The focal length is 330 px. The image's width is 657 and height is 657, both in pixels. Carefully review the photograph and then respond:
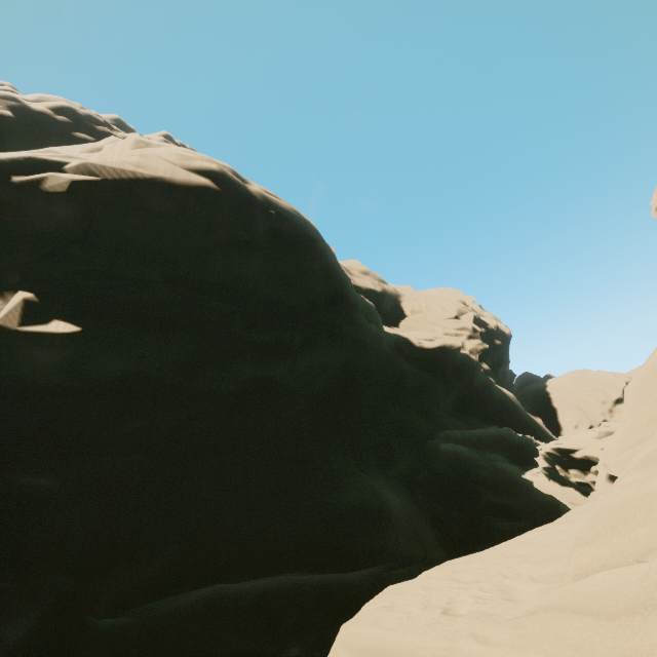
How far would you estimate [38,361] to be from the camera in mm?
15844

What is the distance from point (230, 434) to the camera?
19547 millimetres

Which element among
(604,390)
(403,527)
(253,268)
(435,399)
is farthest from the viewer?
(604,390)

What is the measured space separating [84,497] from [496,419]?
43.9 m

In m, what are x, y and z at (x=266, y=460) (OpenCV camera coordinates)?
(-3.79, 8.05, 20.05)

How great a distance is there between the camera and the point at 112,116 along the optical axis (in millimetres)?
48094

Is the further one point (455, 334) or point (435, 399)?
point (455, 334)

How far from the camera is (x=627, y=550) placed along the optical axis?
158 inches

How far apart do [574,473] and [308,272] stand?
23298 mm

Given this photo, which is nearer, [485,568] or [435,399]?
[485,568]

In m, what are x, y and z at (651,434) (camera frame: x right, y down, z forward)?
(5.87, 1.93, 5.97)

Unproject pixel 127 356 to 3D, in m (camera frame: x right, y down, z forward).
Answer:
(-10.44, 1.47, 17.09)

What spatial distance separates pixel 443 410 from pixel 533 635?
130 feet

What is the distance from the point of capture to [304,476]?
20391 mm

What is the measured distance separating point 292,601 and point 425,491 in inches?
514

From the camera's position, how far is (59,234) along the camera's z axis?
18.2 metres

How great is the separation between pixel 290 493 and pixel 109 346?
12574 millimetres

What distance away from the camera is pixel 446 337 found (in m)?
53.2

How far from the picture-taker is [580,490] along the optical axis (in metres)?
17.9

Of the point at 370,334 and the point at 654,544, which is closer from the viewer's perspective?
the point at 654,544

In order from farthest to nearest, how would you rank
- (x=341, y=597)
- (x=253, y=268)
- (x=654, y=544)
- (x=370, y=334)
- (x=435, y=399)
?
(x=435, y=399) > (x=370, y=334) > (x=253, y=268) > (x=341, y=597) > (x=654, y=544)

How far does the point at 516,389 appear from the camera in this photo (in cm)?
7200

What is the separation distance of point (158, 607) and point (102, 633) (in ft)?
7.12
